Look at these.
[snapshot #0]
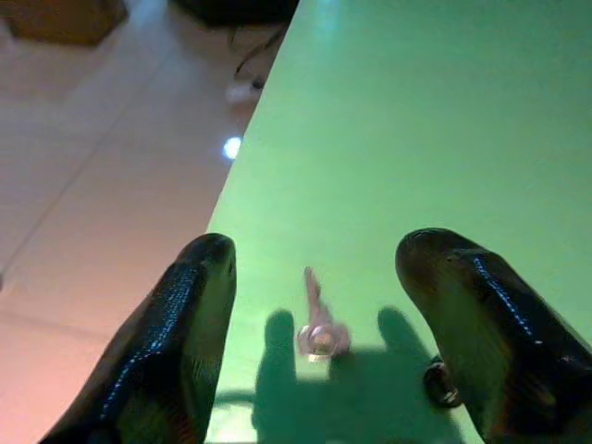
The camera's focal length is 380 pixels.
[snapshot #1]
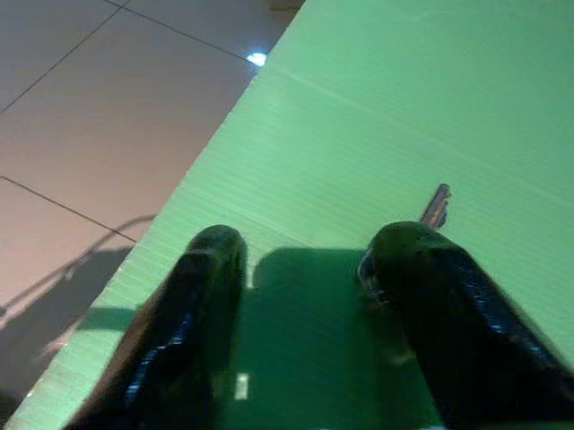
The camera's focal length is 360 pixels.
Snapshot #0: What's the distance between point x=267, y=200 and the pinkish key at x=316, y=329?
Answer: Approximately 9.1 cm.
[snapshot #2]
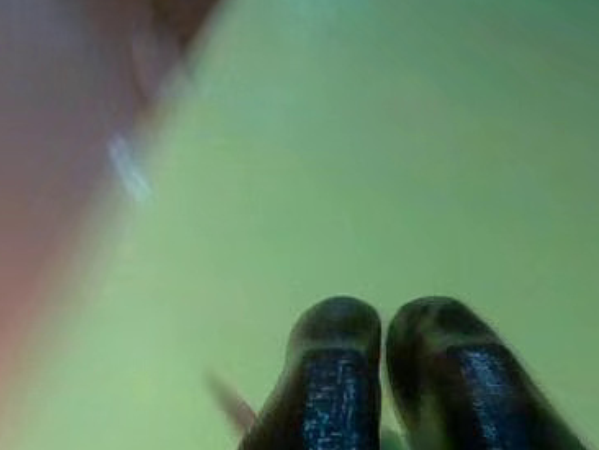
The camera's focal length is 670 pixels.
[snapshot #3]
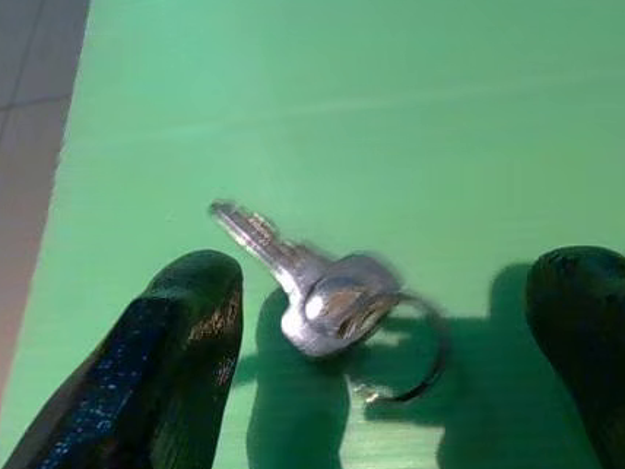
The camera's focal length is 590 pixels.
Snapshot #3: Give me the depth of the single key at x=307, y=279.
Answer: 12.5 cm from the camera.
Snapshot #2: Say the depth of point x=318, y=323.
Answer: I'd estimate 9.0 cm.
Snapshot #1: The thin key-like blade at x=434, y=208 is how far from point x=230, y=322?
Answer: The distance is about 7.4 cm.
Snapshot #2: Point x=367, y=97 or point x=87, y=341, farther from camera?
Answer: The more distant is point x=367, y=97.
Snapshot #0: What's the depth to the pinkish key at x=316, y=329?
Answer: Estimated at 18.9 cm.
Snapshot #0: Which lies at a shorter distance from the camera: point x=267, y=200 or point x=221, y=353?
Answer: That's point x=221, y=353.
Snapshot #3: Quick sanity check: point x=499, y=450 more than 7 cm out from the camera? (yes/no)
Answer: Yes
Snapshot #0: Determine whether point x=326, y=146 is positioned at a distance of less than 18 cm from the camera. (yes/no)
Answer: No
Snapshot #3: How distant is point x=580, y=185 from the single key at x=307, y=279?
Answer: 6.3 cm or so.
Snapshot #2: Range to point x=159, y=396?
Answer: The depth is 15.0 cm.
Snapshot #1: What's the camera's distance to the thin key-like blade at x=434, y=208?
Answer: Somewhere near 11.6 cm.
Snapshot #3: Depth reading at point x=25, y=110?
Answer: Around 94.5 cm.
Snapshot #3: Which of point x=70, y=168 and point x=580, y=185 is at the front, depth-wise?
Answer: That's point x=580, y=185.
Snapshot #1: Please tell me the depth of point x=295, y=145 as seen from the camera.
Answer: Roughly 12.2 cm from the viewpoint.
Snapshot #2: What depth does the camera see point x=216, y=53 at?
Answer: Looks like 25.1 cm.
